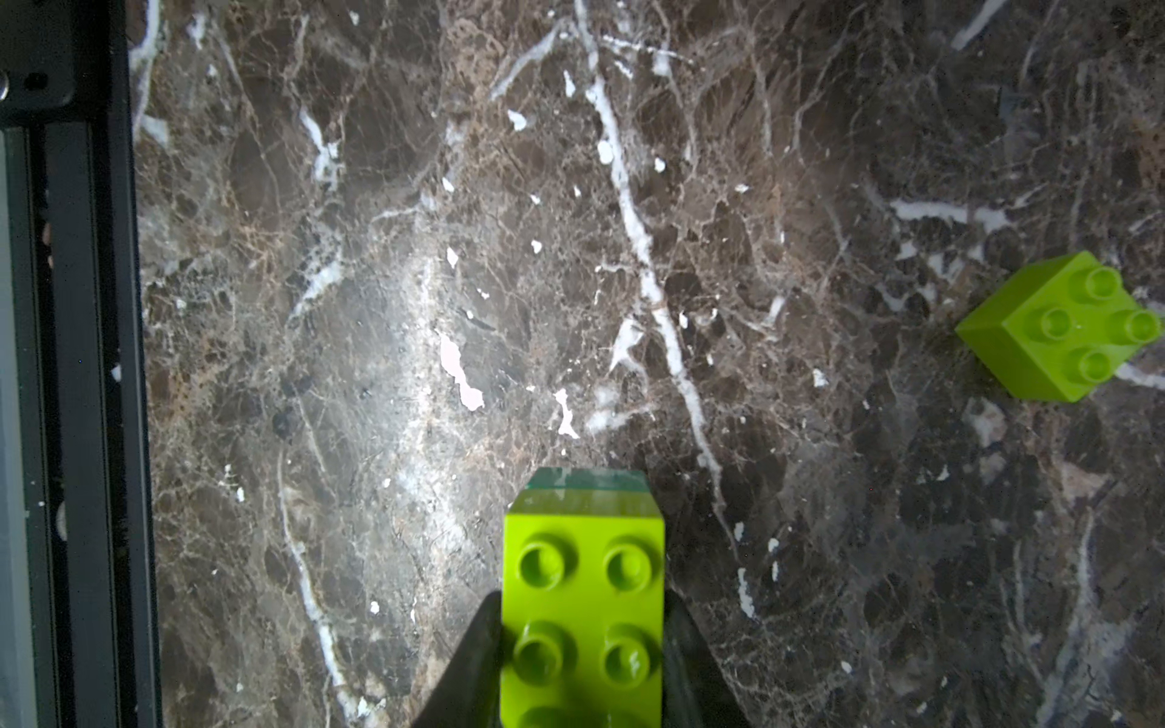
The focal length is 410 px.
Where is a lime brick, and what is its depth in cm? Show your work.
Position in the image: (584, 522)
Endpoints: (502, 597), (662, 600)
Size in the image = sqrt((662 - 502)**2 + (600 - 597)**2) = 160 px
Real size ~ 3.0 cm
Depth = focal length * real size / size in the image = 410 * 3.0 / 160 = 7.7 cm
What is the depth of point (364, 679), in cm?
16.8
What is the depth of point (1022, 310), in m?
0.125
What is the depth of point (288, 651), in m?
0.171
